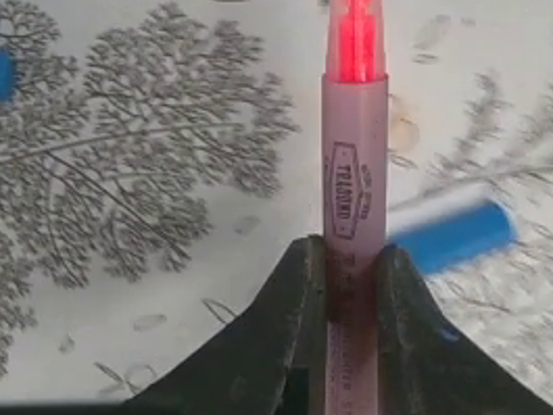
<question>What is the direct line distance between point (9, 336) and point (119, 284) in m?</question>
<answer>It comes to 0.028 metres.</answer>
<question>which is deeper point (261, 340) or point (9, 336)</question>
<answer>Point (9, 336) is the farther one.</answer>
<question>What's the distance from my viewpoint to point (462, 270) in m?</question>
<answer>Estimated at 0.208 metres.</answer>
<question>what is distance of point (487, 138) to the camera
Report lengths in m.</question>
<answer>I'd estimate 0.196 metres.</answer>
<question>Give the depth of point (414, 9) relative to the camera. Report lengths in m.</question>
<answer>The depth is 0.182 metres.</answer>
<question>Is point (119, 284) less than 0.1 metres out from the lens? (yes/no)</question>
<answer>No</answer>
